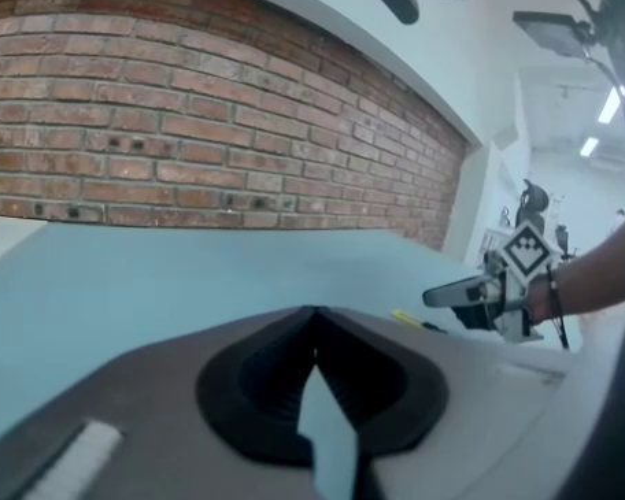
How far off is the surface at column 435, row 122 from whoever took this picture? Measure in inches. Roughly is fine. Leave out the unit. 36
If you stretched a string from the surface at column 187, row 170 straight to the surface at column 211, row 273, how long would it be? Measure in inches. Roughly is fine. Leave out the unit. 11
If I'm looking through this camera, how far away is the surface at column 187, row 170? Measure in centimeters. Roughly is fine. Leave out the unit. 45
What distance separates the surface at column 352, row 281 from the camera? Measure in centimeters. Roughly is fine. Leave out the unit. 48
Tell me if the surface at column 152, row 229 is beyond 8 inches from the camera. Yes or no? yes
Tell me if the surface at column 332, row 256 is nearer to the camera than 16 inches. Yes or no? no
